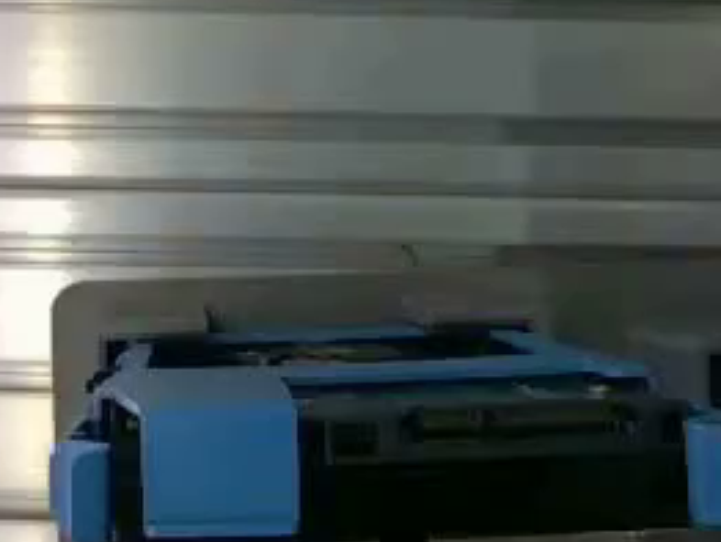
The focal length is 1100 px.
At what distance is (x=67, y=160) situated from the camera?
1.094 ft

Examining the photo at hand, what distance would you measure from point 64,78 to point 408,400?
7.33 inches

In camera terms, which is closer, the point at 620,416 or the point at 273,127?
the point at 620,416

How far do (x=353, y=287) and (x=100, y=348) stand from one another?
0.271ft

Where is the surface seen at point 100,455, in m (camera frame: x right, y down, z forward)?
(-0.043, 0.031, 0.181)

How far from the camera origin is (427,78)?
34.9 centimetres

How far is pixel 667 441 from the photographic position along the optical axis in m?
0.198

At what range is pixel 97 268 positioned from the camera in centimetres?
33.5

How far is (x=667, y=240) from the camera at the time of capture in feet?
1.186

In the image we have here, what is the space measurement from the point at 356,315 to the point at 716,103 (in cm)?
13.5

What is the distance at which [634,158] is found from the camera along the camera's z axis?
0.361 m

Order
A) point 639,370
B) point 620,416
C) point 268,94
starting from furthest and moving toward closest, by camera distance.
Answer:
point 268,94 > point 639,370 > point 620,416

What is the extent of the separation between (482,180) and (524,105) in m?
0.027

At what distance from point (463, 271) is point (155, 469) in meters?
0.180

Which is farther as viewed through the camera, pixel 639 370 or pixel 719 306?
pixel 719 306

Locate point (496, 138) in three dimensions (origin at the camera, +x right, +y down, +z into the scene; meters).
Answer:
(0.042, -0.042, 0.354)

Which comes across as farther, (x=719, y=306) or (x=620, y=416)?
(x=719, y=306)

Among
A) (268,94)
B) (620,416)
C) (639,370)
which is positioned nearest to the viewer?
(620,416)

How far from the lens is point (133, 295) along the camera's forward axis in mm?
329

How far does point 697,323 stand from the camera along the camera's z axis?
1.168 ft

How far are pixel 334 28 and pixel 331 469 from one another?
0.623 feet

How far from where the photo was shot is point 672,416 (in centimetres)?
19.9

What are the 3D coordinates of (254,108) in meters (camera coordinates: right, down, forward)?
(-0.034, -0.051, 0.341)
